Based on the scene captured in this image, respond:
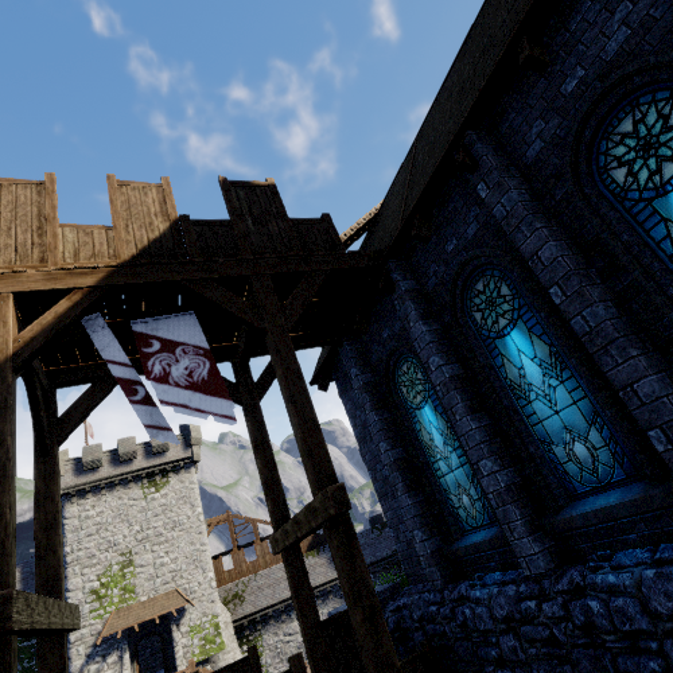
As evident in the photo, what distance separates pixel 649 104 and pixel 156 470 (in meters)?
39.6

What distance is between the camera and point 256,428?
930cm

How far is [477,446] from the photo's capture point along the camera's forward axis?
7.17 m

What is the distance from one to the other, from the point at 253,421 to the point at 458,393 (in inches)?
173

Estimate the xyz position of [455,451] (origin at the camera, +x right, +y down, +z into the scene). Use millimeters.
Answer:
(2343, 2225, 8477)

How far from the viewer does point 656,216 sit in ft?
15.5

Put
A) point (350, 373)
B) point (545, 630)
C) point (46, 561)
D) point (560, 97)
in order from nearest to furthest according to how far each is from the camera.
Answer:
point (560, 97)
point (545, 630)
point (46, 561)
point (350, 373)

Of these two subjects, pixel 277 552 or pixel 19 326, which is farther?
pixel 277 552

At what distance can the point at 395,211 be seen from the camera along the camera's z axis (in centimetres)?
953

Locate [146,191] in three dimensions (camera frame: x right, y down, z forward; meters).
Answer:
(-3.56, -2.73, 8.03)

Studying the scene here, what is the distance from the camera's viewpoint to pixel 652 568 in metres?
4.93

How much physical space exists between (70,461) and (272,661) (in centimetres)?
2236

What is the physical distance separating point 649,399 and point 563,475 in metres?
2.19

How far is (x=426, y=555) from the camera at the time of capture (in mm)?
9020

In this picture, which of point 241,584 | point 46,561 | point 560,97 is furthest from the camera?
point 241,584

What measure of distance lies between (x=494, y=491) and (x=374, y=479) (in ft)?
16.4

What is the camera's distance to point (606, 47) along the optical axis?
4.84m

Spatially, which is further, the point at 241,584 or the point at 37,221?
the point at 241,584

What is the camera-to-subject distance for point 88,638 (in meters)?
30.5

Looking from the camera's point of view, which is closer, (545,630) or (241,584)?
(545,630)

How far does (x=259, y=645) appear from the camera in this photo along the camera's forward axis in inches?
1376

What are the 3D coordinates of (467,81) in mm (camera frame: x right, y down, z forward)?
(2219, -4304, 7044)

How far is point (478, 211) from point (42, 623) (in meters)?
7.98
